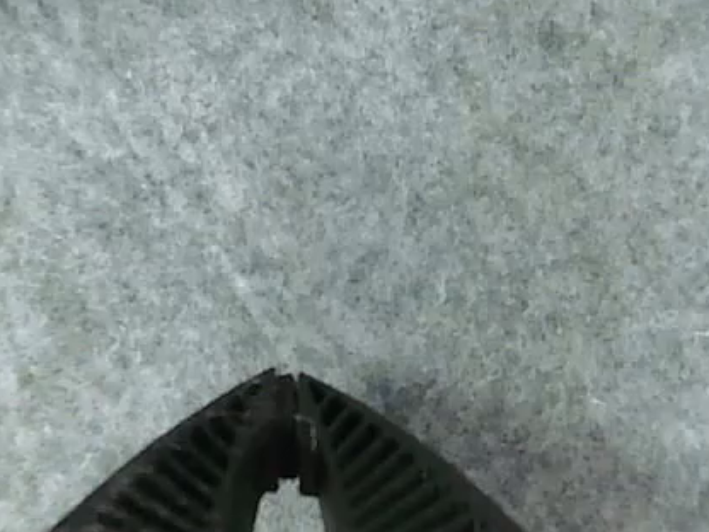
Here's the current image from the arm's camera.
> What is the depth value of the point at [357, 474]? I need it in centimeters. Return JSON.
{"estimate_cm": 10}
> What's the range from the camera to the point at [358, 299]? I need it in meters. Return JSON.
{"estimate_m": 0.14}
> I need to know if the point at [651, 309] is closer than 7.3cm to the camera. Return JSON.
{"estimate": false}
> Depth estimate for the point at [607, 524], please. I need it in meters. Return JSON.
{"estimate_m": 0.13}
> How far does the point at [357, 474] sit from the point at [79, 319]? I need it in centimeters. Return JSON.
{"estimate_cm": 6}
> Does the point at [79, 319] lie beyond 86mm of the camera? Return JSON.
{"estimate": true}
